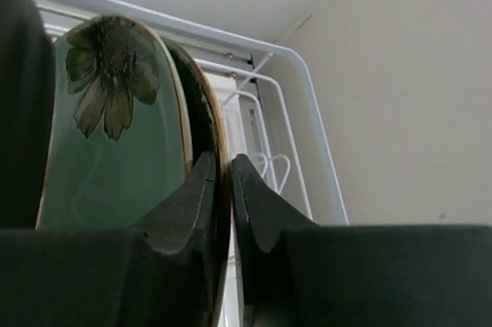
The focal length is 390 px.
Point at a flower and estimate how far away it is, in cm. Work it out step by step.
Position in the image: (111, 61)
Edges: (109, 15), (116, 140)
Apparent size = √((116 - 109)² + (140 - 15)²) = 125 px
Real size ≈ 6.7 cm
Distance from the camera = focal length × real size / apparent size = 390 × 6.7 / 125 = 20.9 cm
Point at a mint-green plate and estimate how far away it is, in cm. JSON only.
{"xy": [122, 146], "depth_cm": 19.6}
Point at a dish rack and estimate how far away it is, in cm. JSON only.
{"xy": [234, 60], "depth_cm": 49.9}
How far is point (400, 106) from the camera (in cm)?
37.9
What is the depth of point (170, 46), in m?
0.183
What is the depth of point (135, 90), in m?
0.192
